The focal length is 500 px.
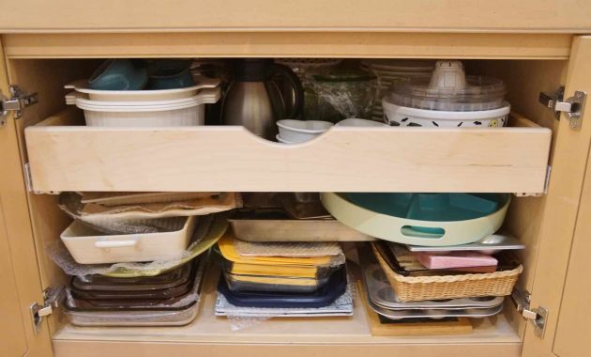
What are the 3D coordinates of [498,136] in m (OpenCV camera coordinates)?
(0.27, -0.06, 0.68)

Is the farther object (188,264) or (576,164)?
(188,264)

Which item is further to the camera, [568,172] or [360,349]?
[360,349]

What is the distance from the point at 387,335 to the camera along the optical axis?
804 millimetres

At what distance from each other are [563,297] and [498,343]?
0.14m

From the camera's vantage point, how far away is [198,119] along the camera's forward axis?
2.53ft

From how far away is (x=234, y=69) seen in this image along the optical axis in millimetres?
879

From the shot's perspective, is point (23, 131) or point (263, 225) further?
point (263, 225)

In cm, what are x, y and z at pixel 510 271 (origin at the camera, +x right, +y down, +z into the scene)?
(32, 14, 75)

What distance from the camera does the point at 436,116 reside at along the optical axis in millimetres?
724

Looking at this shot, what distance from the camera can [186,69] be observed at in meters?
0.78

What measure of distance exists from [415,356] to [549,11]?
54 centimetres

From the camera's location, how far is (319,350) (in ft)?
2.63

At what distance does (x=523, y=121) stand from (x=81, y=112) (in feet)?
2.33

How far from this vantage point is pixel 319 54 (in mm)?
660

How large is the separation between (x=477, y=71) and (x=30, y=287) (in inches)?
33.8

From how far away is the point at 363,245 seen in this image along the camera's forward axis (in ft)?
3.28

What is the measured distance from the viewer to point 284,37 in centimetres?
65

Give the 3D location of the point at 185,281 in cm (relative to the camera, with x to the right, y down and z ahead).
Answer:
(-18, 17, 83)

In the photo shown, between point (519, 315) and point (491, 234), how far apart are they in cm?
14

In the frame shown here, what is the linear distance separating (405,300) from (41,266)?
1.83 feet
